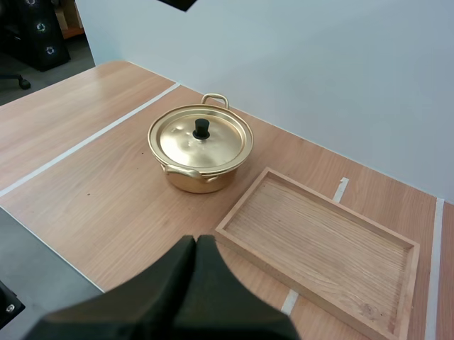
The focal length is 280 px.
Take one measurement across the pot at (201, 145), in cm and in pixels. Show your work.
Real size ~ 16.5 cm
Edge pixels: (182, 106), (226, 186)
Size in pixels = sqrt((226 - 182)**2 + (186 - 106)**2) = 91 px
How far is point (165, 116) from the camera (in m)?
0.475
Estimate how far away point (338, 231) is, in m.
0.420
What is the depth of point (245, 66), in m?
0.559
